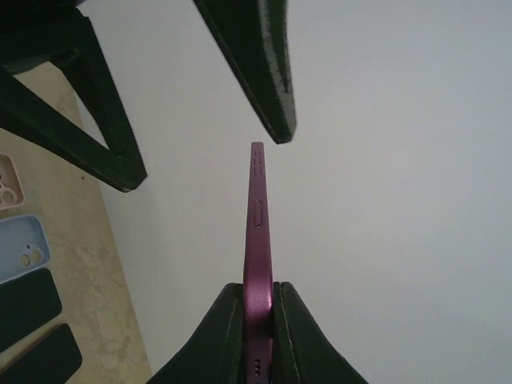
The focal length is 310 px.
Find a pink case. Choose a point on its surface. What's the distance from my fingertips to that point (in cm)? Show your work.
Where the fingertips would meet: pixel (258, 299), depth: about 9.6 cm
Pink case: pixel (11, 191), depth: about 42.2 cm
Ahead = object depth - fingertip depth = 42.2 - 9.6 = 32.6 cm
Right of the fingertips: about -33.4 cm
Down from the fingertips: about -3.2 cm
Straight-line distance = sqrt(ahead^2 + right^2 + down^2) = sqrt(32.6^2 + (-33.4)^2 + (-3.2)^2) = 46.8 cm
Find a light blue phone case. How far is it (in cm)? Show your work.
Location: (24, 244)
Edges: (16, 217), (26, 273)
Apparent size = sqrt((26 - 16)^2 + (273 - 217)^2) = 57 px
Actual size: about 7.6 cm
Distance from the camera = focal length * actual size / apparent size = 310 * 7.6 / 57 = 41.3 cm
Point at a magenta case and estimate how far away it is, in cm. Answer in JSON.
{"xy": [258, 287], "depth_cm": 7.9}
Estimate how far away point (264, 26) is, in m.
0.073
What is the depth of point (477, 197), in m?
0.482
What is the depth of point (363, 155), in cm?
51.1
